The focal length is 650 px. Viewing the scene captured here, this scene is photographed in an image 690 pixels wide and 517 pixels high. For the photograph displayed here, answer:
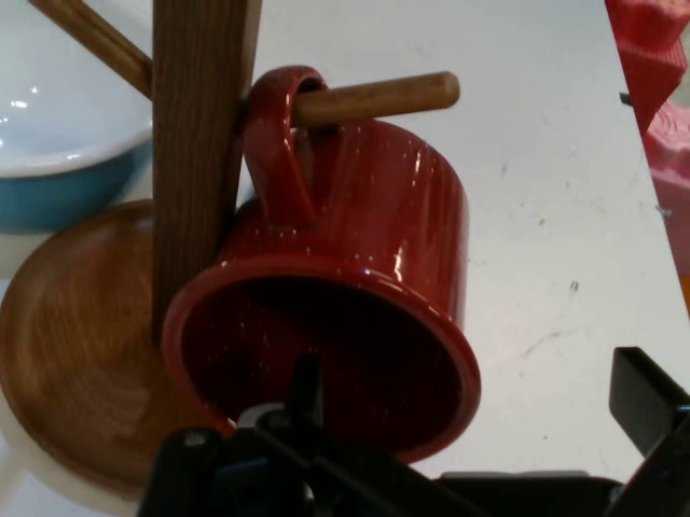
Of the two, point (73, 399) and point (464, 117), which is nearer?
point (73, 399)

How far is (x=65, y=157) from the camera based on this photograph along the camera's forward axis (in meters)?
0.262

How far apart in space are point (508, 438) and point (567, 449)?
1.14 inches

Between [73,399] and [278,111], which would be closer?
[278,111]

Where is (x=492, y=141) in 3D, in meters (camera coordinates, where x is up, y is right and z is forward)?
(0.080, 0.100, 0.447)

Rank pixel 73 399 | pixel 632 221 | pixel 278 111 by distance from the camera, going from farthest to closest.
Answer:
1. pixel 632 221
2. pixel 73 399
3. pixel 278 111

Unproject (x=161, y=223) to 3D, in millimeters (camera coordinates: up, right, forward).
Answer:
(12, -63, 225)

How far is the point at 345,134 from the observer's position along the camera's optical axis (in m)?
0.227

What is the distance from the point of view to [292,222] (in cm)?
19.3

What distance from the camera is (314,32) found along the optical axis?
48.7 cm

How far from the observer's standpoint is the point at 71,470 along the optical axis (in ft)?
0.829

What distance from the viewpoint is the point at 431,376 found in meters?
0.221

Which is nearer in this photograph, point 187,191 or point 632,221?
point 187,191

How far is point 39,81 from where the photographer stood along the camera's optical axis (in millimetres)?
367

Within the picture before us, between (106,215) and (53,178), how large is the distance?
0.045 metres

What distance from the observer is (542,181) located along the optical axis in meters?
0.431

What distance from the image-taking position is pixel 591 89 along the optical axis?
1.694ft

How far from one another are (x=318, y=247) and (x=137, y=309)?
0.449 feet

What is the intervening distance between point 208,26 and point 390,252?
0.255 ft

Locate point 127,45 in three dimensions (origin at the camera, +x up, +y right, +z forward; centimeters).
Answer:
(6.1, -6.3, 18.9)

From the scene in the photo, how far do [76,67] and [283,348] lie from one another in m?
0.223

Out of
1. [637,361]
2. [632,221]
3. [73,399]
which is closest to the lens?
[637,361]

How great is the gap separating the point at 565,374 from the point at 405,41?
0.292 meters
